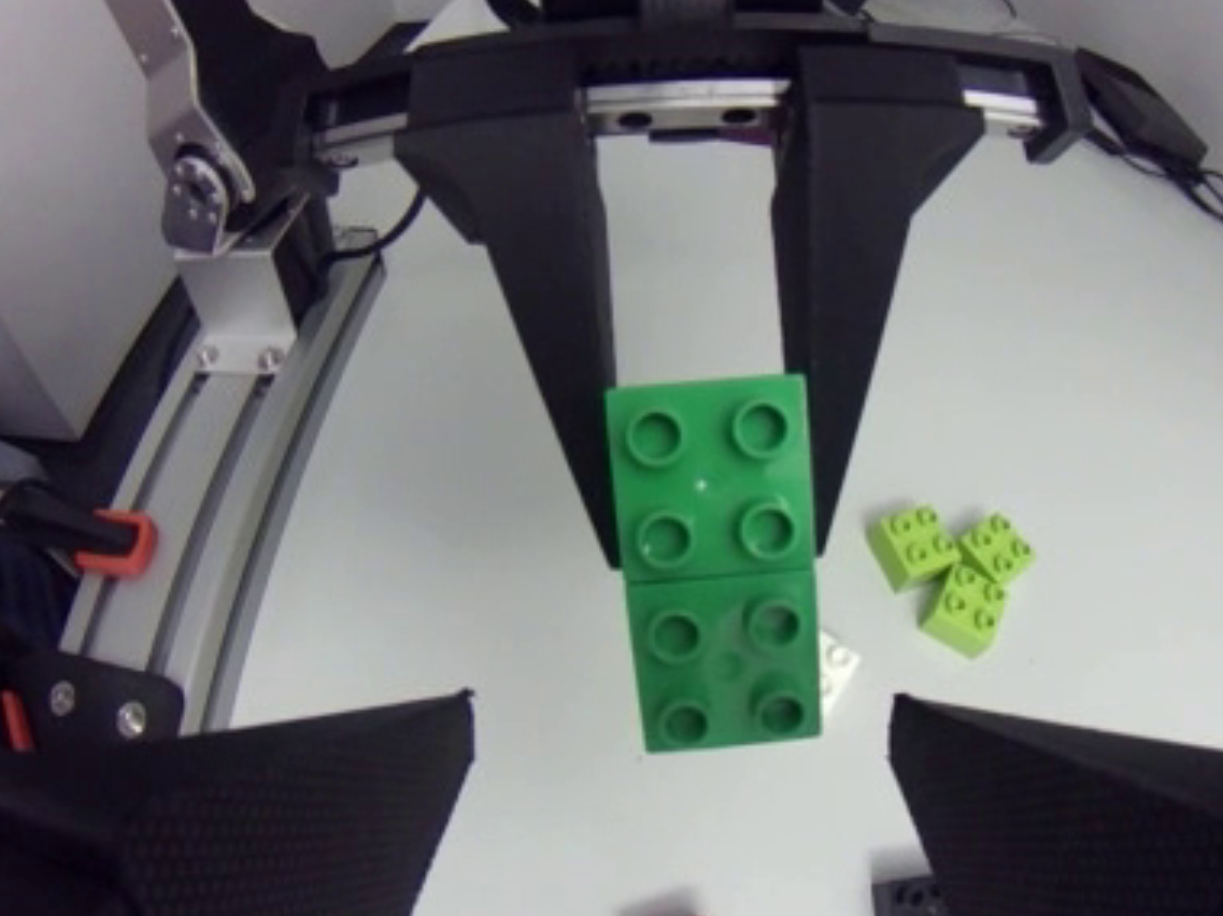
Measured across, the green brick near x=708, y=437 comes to 1.2 in.
